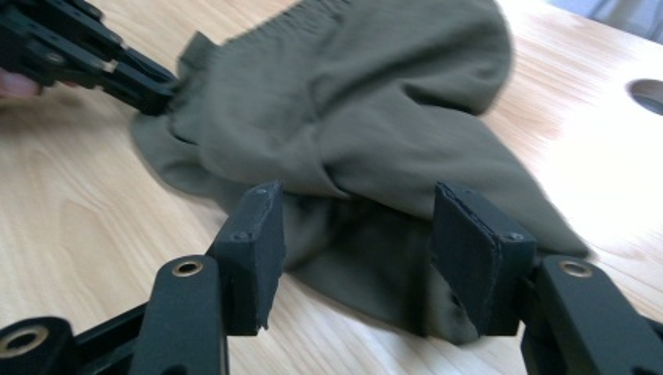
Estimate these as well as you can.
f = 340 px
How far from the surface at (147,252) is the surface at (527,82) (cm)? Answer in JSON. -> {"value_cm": 31.5}
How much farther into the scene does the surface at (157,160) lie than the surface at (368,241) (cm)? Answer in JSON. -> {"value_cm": 3.5}
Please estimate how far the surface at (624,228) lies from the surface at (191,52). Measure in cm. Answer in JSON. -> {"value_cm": 32.3}
